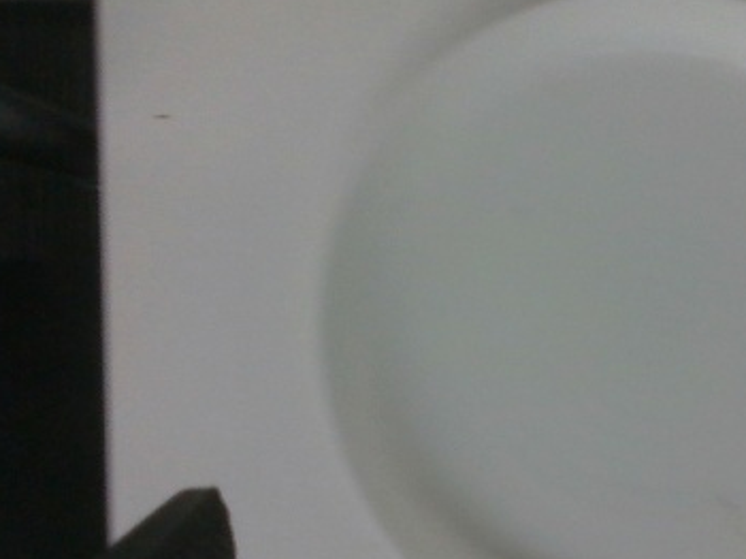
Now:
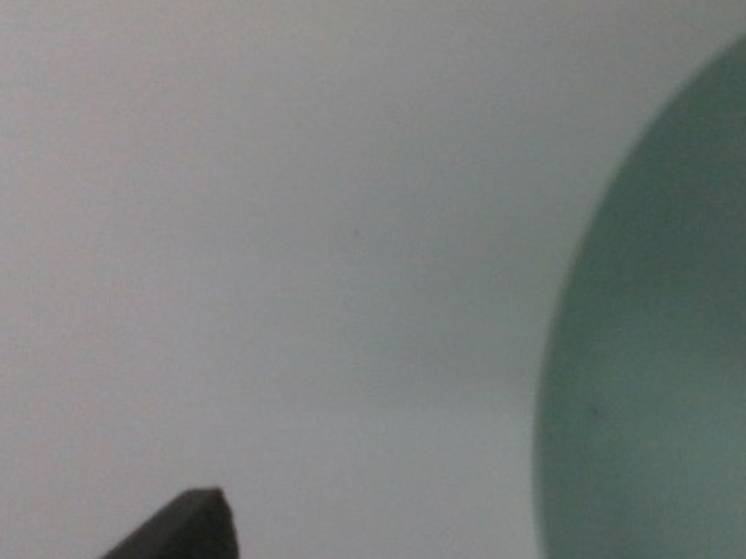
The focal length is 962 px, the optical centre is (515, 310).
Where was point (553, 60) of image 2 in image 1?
out of view
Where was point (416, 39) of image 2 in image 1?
out of view
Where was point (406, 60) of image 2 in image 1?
out of view
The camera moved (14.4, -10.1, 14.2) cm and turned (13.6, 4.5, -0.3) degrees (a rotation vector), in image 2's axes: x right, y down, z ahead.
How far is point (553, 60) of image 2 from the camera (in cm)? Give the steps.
Match in image 1: out of view, so can't triangulate
Estimated depth ≈ 18.3 cm
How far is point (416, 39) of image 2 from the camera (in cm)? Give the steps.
Match in image 1: out of view, so can't triangulate
Estimated depth ≈ 18.1 cm
